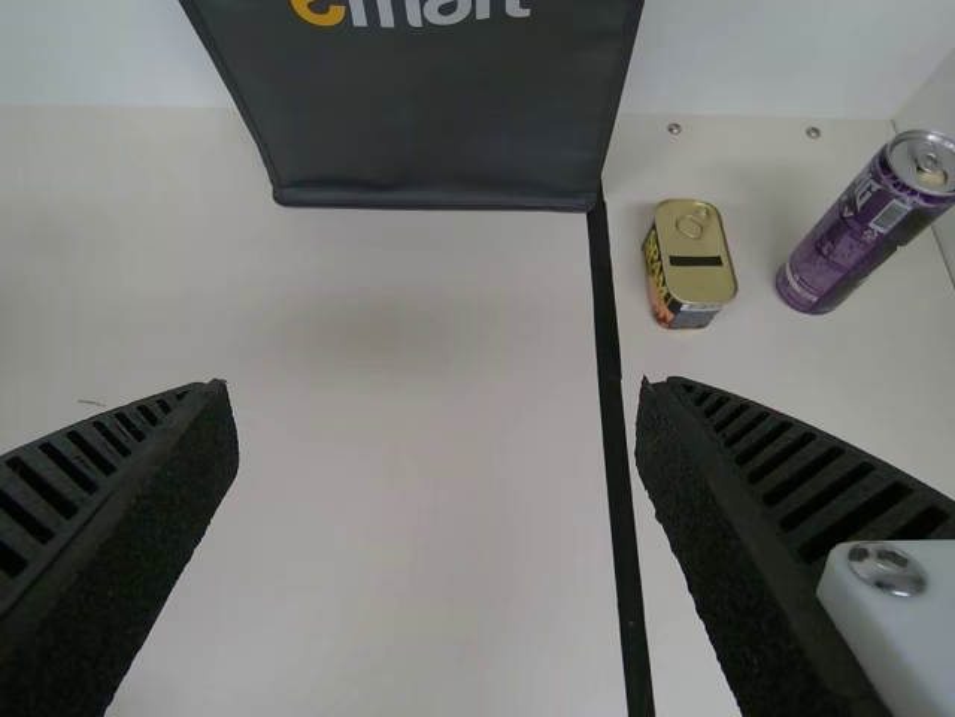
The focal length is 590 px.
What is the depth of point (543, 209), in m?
0.537
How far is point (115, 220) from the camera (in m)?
0.531
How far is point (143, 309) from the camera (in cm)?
49.2
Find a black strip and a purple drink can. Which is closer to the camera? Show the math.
Black strip: pixel (602, 269), depth ≈ 51.5 cm
Purple drink can: pixel (903, 190), depth ≈ 36.8 cm
Depths: 36.8 < 51.5
Closer to the camera: purple drink can
